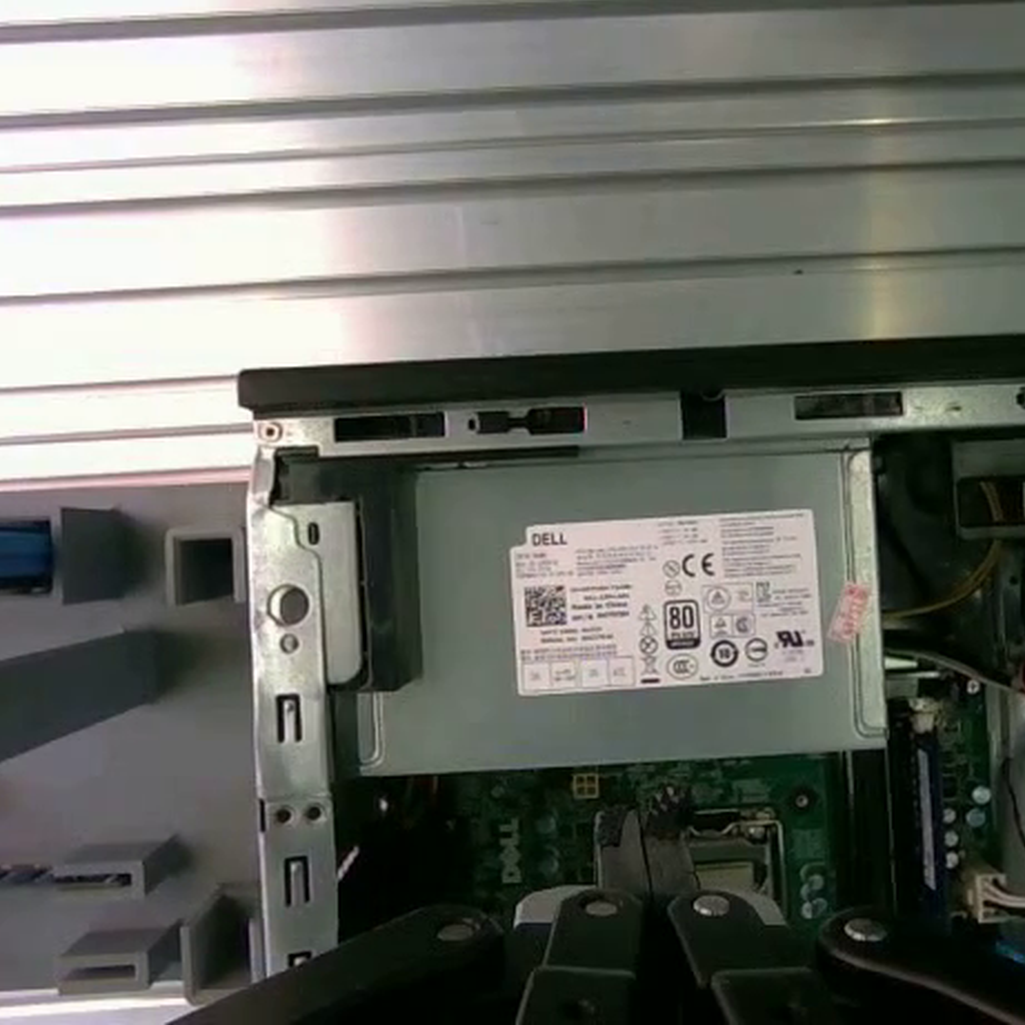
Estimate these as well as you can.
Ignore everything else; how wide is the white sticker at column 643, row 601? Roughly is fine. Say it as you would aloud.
Four centimetres.
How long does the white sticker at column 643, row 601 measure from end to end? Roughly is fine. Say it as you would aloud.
Eight centimetres.
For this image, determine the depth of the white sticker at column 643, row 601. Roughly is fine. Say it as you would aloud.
Twenty-two centimetres.
